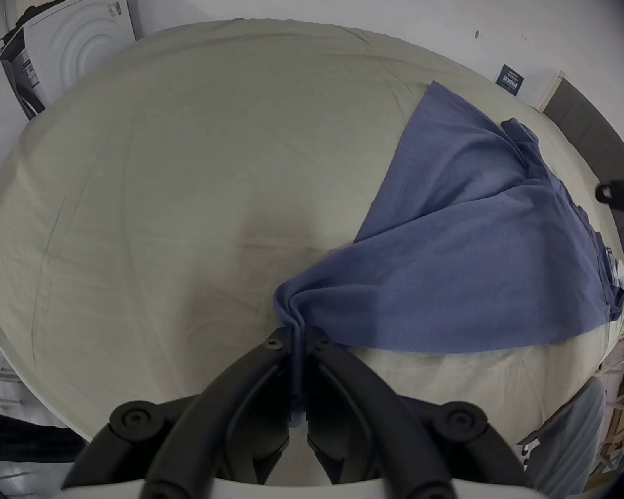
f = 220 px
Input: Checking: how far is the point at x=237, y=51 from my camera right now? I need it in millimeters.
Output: 281
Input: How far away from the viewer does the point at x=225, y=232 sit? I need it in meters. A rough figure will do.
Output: 0.14
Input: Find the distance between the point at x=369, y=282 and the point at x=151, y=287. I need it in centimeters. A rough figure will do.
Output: 14
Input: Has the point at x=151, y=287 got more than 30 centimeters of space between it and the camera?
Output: No
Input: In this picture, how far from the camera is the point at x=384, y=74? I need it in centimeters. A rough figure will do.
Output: 29
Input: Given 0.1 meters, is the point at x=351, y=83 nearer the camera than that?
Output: No
